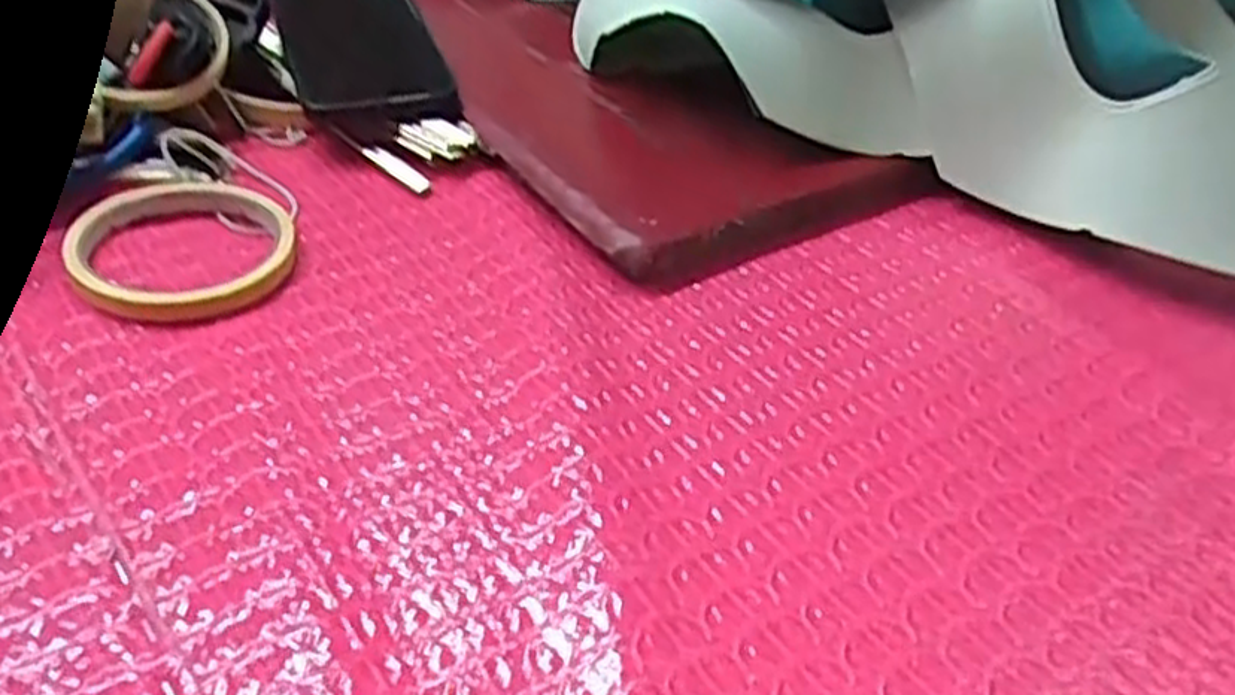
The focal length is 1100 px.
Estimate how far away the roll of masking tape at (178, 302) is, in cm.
46.1
